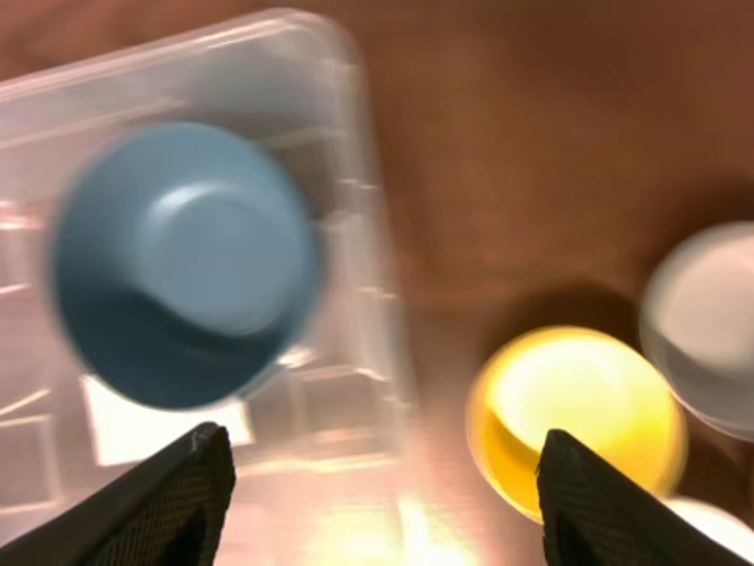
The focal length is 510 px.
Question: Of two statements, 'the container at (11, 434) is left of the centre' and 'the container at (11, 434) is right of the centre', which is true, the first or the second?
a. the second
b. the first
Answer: b

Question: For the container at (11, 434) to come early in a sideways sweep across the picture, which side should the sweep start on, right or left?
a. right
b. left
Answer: b

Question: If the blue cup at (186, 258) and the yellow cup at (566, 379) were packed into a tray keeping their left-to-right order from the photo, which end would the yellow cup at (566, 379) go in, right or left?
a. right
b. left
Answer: a

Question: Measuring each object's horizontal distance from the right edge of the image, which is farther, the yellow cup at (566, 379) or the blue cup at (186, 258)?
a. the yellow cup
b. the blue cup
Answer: b

